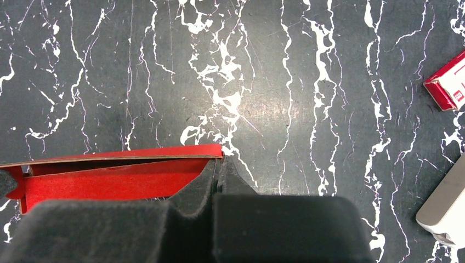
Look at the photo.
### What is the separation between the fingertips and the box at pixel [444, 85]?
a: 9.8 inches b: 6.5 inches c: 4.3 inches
a: 9.8 inches

